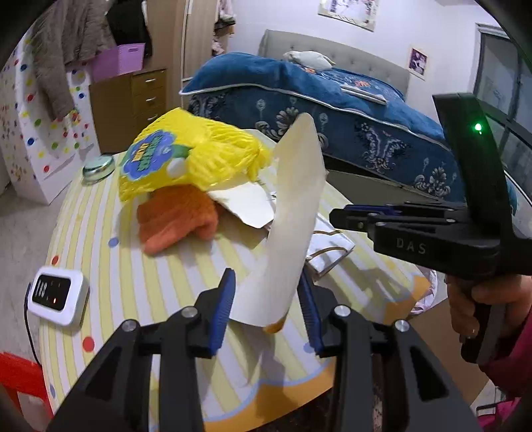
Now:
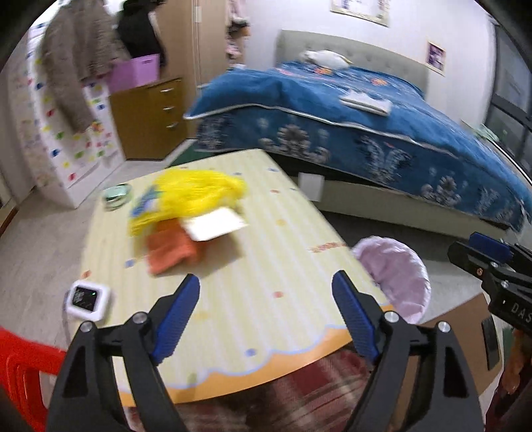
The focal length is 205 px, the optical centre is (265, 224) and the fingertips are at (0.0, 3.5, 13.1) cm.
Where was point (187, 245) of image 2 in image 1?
[198, 213]
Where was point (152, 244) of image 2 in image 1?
[145, 215]
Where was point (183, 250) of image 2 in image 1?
[193, 220]
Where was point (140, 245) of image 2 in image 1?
[129, 218]
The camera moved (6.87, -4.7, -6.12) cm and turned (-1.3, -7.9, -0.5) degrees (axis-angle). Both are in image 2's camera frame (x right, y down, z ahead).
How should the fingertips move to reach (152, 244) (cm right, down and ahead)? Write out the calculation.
Same point in image 1: (145, 215)
Lens distortion: too large to triangulate
Depth by eye: about 28.1 cm
Right of the camera: about -17.4 cm
Down from the camera: about 3.0 cm
From the fingertips = (right, down, depth) - fingertips = (-17.4, 3.0, 28.1) - (0.0, 3.5, 13.1) = (-17.4, -0.5, 15.0) cm
Would closing now pinch that exact spot? no
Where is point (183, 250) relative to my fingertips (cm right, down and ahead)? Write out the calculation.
Same point in image 1: (193, 220)
Lens distortion: too large to triangulate
Depth by eye: about 25.1 cm
Right of the camera: about -10.6 cm
Down from the camera: about 3.4 cm
From the fingertips = (right, down, depth) - fingertips = (-10.6, 3.4, 25.1) - (0.0, 3.5, 13.1) = (-10.6, -0.1, 12.0) cm
Would closing now pinch that exact spot? no
